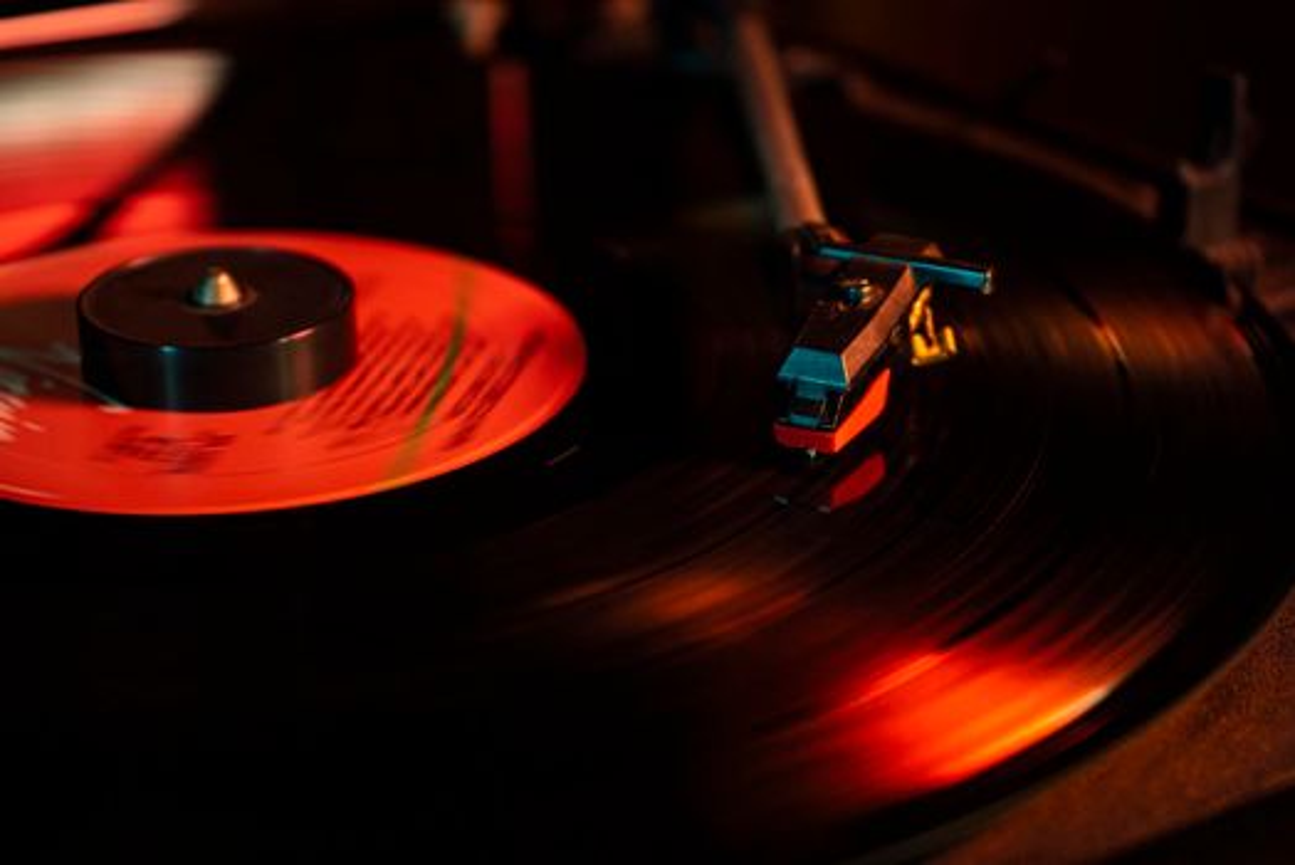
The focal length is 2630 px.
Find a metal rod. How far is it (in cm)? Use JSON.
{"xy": [774, 122], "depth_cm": 94.1}
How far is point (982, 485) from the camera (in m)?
0.734
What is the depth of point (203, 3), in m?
1.067
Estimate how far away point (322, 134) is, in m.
0.981
